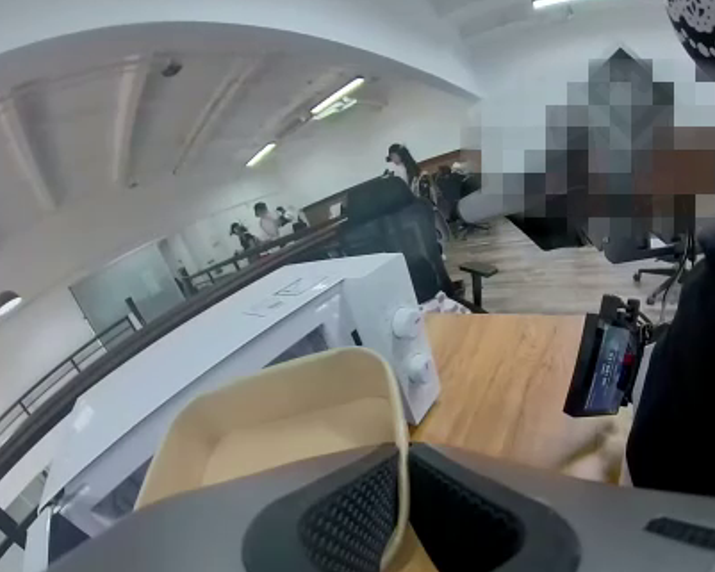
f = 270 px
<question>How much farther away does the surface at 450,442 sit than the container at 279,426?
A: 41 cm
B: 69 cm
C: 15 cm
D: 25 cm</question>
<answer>C</answer>
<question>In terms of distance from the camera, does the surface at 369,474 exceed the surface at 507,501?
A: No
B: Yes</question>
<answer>B</answer>
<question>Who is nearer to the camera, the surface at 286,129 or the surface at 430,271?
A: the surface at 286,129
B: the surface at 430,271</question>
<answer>B</answer>
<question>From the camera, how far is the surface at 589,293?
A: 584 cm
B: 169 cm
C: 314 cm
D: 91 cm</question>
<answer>B</answer>
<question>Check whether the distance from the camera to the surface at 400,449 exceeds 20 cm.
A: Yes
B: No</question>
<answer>B</answer>
